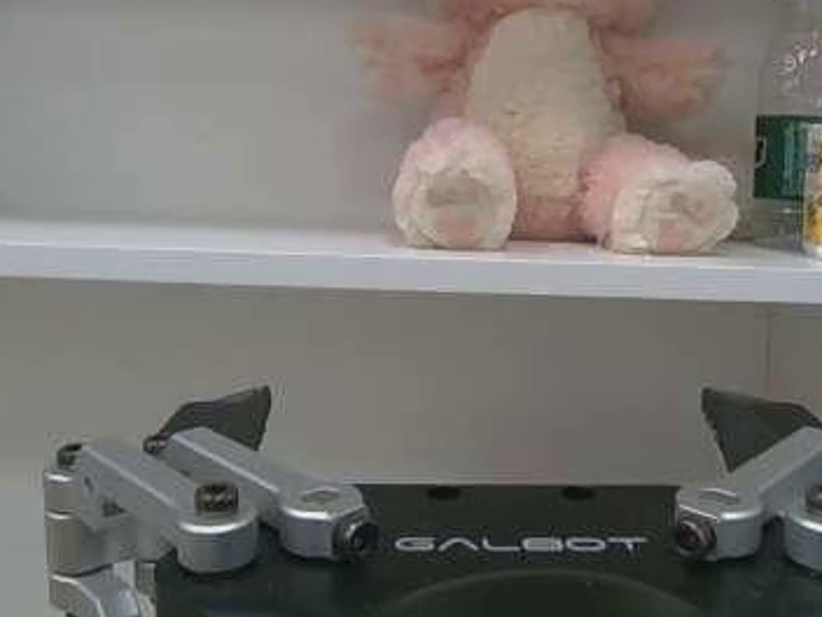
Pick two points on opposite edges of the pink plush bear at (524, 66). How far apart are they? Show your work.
True size: about 20.7 cm
Edge pixels: (383, 87), (688, 42)
Size in the image = sqrt((688 - 383)^2 + (87 - 42)^2) = 308 px
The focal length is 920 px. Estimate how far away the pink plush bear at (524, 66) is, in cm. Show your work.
Depth = focal length * true size / size in the image = 920 * 20.7 / 308 = 61.8 cm
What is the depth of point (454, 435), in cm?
72.7
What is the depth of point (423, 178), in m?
0.51
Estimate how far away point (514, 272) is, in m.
0.48
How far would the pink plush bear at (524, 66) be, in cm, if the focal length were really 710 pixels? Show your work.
Depth = focal length * true size / size in the image = 710 * 20.7 / 308 = 47.7 cm
